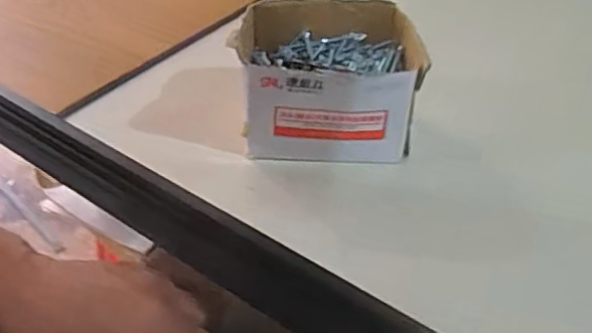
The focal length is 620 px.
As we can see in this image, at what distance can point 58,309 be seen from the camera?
36.4 centimetres

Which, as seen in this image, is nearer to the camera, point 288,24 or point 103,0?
point 288,24

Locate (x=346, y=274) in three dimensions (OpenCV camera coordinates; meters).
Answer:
(0.029, 0.062, 0.365)

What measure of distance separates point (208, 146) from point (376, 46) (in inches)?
5.73

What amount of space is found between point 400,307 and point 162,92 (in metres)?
0.263

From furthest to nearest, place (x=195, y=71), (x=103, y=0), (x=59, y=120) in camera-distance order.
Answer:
(x=103, y=0) > (x=195, y=71) > (x=59, y=120)

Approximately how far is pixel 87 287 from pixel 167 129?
0.449ft

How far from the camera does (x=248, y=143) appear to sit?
437 millimetres

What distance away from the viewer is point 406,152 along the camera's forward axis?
0.448 metres

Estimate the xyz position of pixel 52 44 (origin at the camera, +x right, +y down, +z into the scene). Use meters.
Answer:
(-0.223, -0.112, 0.559)

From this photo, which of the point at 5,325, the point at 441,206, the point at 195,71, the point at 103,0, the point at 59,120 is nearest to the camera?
the point at 5,325

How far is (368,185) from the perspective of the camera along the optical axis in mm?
429

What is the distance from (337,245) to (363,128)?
0.086 m

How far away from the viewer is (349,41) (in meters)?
0.470

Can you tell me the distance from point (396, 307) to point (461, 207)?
91mm

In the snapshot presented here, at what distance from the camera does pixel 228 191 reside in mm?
412

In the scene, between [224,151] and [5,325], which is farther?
[224,151]

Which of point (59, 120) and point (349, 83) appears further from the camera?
point (59, 120)

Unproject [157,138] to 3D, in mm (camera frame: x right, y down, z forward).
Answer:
(-102, -21, 457)

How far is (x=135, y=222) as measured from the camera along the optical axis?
0.468 meters

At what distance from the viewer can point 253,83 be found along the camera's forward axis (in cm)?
40.2

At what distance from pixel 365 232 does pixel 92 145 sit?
0.681 feet

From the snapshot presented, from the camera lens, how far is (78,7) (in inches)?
24.11
